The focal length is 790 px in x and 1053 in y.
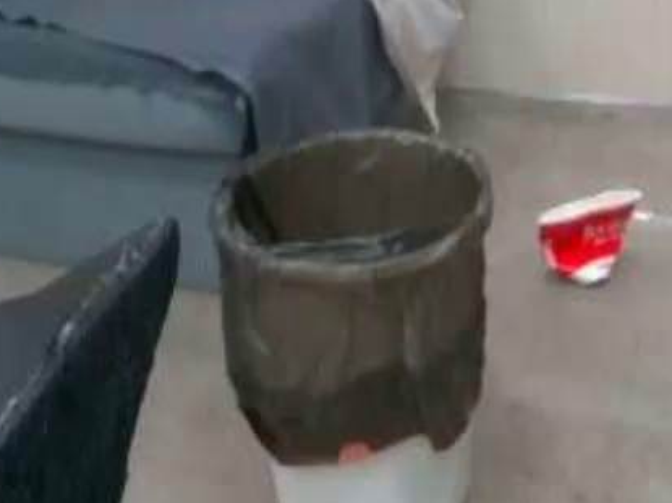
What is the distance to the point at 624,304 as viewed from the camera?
1010mm

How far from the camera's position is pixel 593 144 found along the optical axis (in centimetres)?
140.3

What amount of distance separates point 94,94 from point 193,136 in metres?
0.155

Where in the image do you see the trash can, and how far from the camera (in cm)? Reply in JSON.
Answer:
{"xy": [355, 345], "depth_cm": 62.7}

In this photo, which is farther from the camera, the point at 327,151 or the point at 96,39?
the point at 96,39

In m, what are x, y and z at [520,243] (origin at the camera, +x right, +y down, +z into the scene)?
(0.274, -0.008, 1.157)

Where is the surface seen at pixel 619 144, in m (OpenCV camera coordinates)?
(0.512, -0.144, 1.393)

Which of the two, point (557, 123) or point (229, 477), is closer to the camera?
point (229, 477)

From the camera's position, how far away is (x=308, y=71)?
1.098 metres

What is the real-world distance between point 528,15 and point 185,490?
3.501 feet

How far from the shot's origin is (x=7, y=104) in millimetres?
1163

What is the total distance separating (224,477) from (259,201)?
22.4 cm

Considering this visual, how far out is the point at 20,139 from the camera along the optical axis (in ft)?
3.901

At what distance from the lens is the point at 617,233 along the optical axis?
1056mm

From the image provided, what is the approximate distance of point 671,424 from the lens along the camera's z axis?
0.824m

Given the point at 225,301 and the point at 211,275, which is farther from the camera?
the point at 211,275

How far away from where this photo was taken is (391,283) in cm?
60.6

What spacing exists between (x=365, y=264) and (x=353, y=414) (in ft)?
0.337
